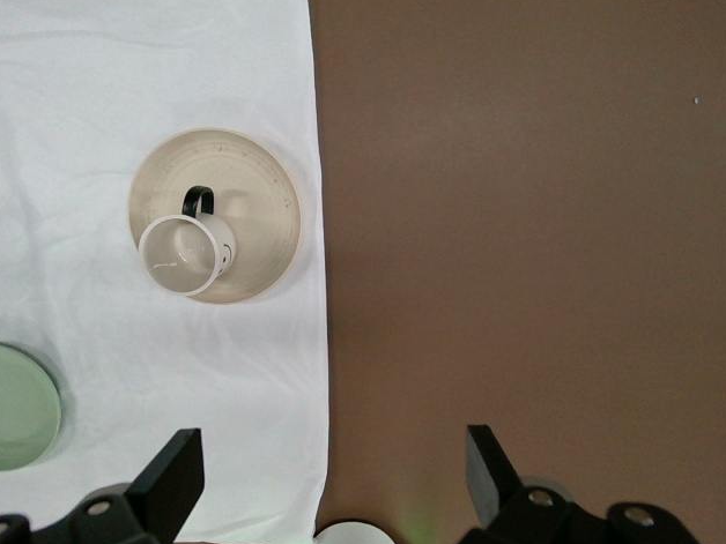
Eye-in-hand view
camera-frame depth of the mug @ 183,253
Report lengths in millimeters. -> 599 millimeters
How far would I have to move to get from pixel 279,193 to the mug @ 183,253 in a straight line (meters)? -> 0.154 meters
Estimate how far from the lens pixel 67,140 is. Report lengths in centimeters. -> 58.4 centimeters
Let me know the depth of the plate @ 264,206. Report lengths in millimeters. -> 585 millimeters
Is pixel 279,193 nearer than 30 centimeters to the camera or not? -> No
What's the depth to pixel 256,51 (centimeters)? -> 55.5 centimeters
